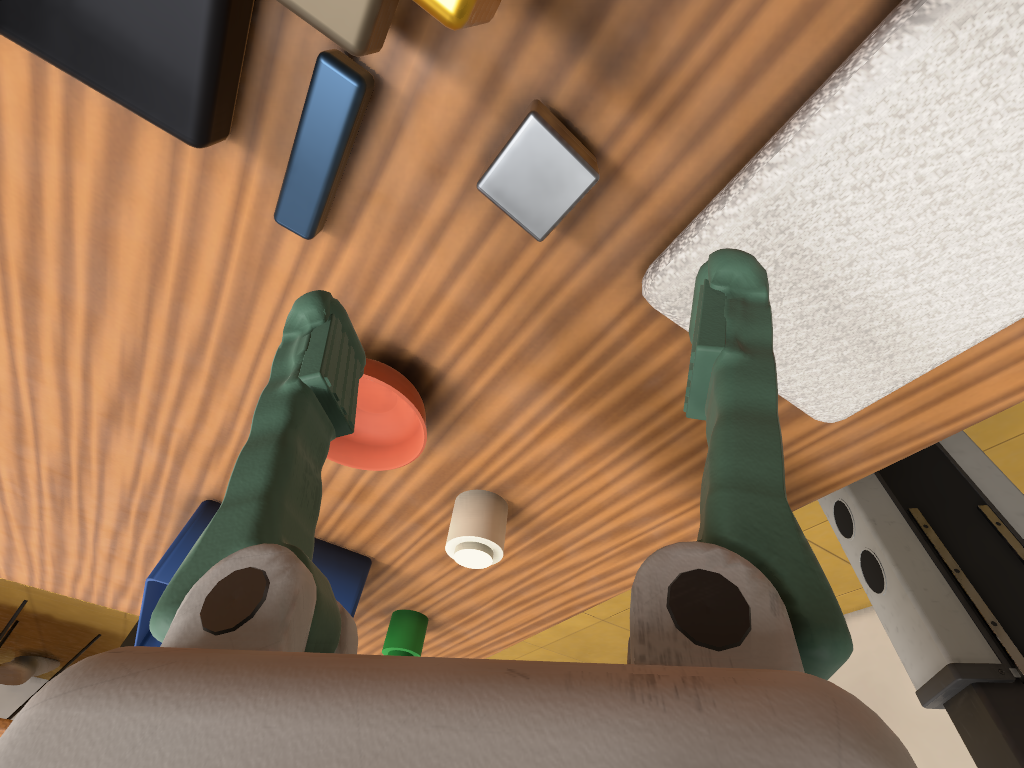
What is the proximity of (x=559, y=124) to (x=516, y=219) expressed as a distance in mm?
53

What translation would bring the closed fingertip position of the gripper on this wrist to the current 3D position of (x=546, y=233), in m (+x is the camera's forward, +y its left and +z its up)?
(0.113, -0.019, 0.063)

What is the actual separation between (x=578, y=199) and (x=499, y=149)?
1.97 inches

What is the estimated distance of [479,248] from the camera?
0.296 m

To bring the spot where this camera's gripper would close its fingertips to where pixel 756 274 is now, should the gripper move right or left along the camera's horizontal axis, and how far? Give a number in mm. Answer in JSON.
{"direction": "right", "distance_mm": 58}

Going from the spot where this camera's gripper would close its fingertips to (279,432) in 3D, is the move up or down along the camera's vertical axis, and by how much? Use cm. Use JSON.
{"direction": "down", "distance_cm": 3.2}

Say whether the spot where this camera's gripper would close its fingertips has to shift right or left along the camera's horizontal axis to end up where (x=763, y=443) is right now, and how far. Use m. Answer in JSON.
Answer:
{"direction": "right", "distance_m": 0.041}

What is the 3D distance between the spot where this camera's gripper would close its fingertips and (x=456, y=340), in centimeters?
21.9

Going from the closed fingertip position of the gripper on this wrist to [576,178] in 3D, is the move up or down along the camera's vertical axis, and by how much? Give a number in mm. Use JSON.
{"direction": "up", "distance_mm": 84}

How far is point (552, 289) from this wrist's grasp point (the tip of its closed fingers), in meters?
0.185

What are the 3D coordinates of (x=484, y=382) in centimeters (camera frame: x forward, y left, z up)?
(37.4, 2.3, 0.1)

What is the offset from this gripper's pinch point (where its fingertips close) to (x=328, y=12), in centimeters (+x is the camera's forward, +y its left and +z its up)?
(3.2, 7.0, 11.9)

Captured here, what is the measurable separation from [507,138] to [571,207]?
0.160 ft

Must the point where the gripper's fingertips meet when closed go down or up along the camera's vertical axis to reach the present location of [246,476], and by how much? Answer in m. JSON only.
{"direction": "down", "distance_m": 0.040}

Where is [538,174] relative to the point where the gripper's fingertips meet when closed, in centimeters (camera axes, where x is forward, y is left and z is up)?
(9.3, -1.3, 8.6)

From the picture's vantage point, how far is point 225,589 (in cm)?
6.4

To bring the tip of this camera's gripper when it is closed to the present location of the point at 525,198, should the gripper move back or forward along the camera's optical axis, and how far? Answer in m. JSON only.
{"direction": "forward", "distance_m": 0.102}

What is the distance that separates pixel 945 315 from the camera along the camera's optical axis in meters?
0.262

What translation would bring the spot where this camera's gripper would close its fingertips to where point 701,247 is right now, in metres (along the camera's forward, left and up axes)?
(0.117, -0.107, 0.056)

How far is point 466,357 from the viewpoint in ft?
1.174
